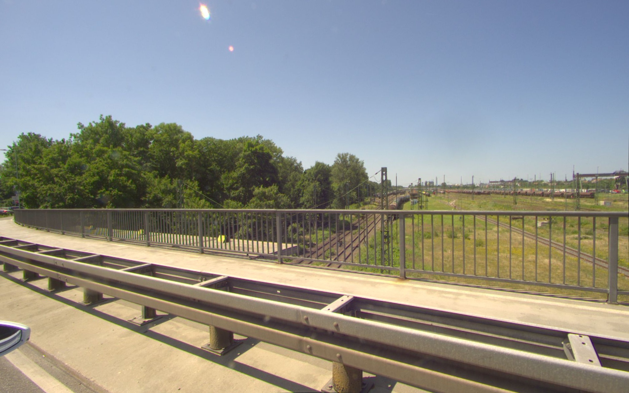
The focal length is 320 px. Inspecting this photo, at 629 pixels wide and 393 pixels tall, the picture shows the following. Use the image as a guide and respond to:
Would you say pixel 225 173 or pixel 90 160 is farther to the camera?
pixel 225 173

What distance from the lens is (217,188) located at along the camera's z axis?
68.7 metres

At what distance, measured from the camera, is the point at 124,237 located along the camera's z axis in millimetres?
9565

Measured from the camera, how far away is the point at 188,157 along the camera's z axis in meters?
61.2

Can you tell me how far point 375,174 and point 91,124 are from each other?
5959cm

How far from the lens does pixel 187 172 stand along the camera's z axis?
6206 centimetres

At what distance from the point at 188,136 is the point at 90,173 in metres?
26.7

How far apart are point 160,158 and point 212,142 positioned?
12.5 m

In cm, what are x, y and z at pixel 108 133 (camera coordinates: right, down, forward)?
(-3720, -1195, 5788)

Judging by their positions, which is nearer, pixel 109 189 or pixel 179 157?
pixel 109 189

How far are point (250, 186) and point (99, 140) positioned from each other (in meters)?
28.0

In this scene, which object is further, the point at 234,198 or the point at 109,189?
the point at 234,198

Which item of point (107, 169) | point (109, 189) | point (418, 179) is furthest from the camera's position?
point (418, 179)

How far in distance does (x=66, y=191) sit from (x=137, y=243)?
118 ft

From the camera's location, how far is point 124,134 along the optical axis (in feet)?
196

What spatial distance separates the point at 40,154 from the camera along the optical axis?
145 ft

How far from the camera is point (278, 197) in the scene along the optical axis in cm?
5291

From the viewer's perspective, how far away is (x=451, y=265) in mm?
40222

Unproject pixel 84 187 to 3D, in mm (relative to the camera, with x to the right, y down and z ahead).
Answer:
(-27234, -1660, 37934)

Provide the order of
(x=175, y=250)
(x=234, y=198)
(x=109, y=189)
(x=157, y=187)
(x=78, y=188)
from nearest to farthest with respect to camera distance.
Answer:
(x=175, y=250)
(x=78, y=188)
(x=109, y=189)
(x=157, y=187)
(x=234, y=198)

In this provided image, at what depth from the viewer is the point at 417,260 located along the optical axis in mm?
38621

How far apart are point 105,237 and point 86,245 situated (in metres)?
1.81

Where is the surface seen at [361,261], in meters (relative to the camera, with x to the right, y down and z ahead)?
(5.92, 7.27, 41.18)
